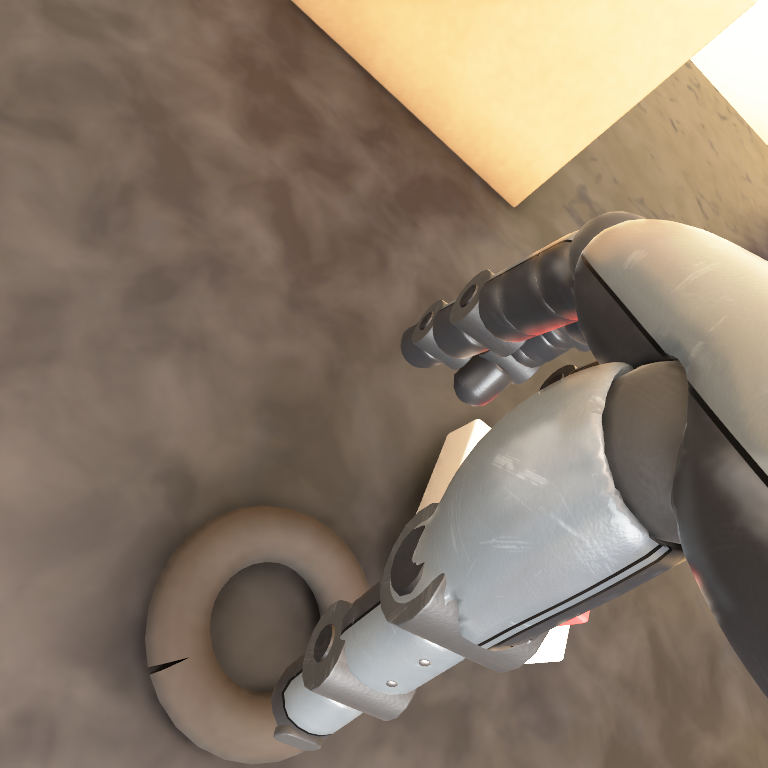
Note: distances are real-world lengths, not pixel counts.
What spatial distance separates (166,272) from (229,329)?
37 millimetres

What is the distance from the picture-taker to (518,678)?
308mm

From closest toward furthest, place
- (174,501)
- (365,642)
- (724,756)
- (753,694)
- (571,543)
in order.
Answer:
(571,543) → (365,642) → (174,501) → (724,756) → (753,694)

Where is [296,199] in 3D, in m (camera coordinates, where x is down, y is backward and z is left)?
(-0.099, -0.349, 0.047)

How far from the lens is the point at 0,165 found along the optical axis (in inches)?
10.44

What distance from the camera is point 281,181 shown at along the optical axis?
348 millimetres

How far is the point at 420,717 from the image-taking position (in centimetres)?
27.3

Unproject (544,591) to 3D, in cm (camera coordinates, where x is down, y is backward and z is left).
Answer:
(3.0, -9.3, -2.3)

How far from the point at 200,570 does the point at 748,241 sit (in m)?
0.679

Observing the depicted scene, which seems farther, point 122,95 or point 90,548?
point 122,95

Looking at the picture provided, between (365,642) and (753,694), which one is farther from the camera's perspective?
(753,694)

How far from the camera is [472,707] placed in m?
0.288

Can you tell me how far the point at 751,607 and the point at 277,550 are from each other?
20.4 cm

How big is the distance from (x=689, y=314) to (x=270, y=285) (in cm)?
25.3

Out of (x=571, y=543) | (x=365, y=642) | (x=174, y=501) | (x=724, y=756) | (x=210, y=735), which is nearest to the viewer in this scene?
(x=571, y=543)

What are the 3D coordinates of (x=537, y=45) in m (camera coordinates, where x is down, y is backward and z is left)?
(-0.198, -0.379, -0.090)

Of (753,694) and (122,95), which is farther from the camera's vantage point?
(753,694)

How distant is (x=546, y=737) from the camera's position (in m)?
0.303

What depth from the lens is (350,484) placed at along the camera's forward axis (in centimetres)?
29.8

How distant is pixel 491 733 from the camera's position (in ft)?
0.945

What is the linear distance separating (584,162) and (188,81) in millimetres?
346

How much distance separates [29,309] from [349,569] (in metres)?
0.160

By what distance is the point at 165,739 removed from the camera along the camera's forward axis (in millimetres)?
219
